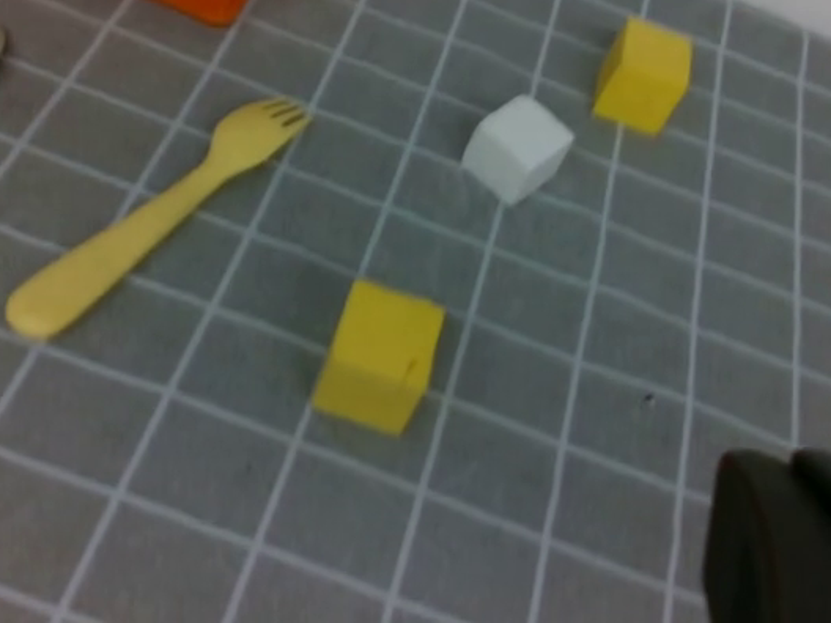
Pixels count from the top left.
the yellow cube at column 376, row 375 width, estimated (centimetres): 3.4
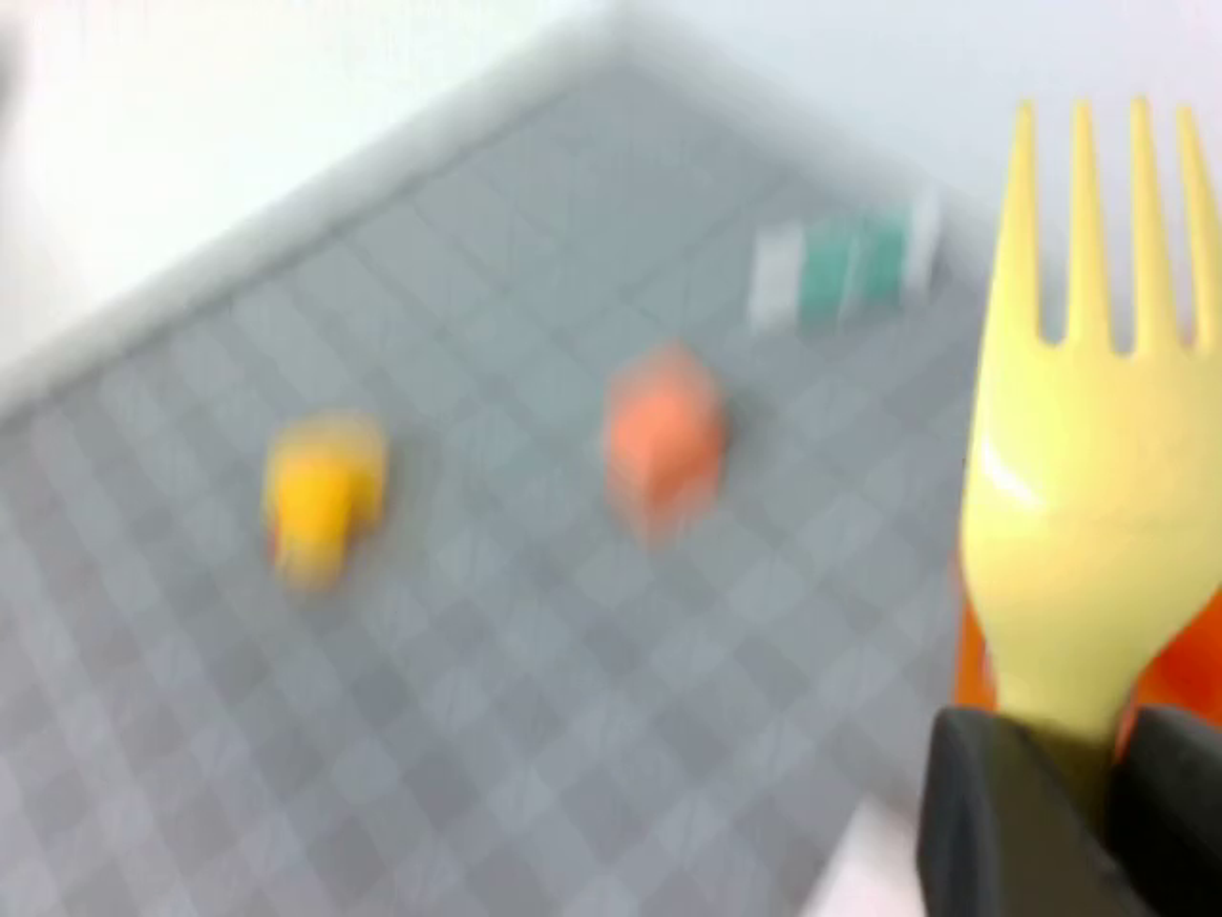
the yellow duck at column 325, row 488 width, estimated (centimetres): 5.0
